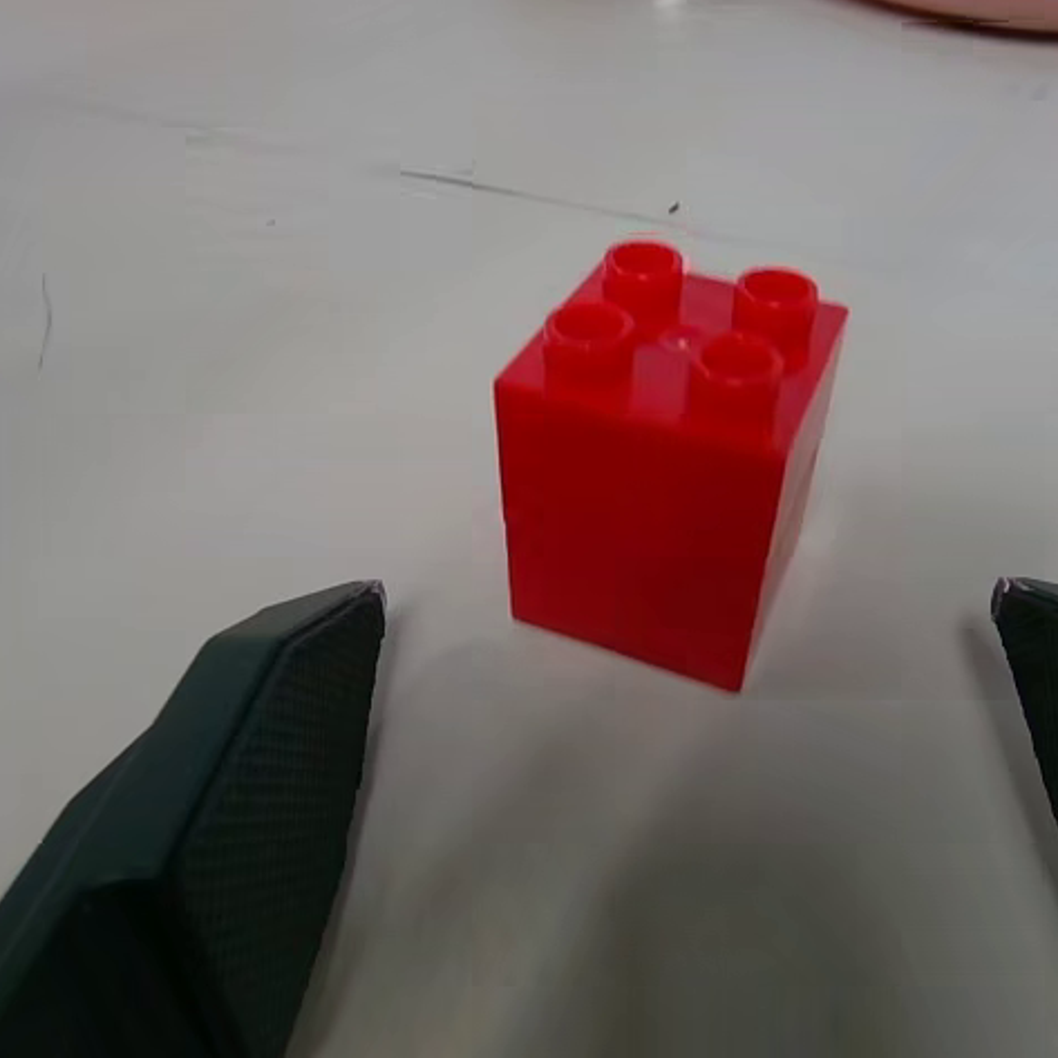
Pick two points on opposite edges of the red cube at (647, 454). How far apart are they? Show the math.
Actual size ≈ 4.9 cm
Edges: (601, 648), (691, 274)
Size in pixels = √((691 - 601)² + (648 - 274)²) = 385 px
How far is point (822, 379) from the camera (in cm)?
10.3
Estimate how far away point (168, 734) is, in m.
0.06
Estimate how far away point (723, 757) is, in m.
0.10
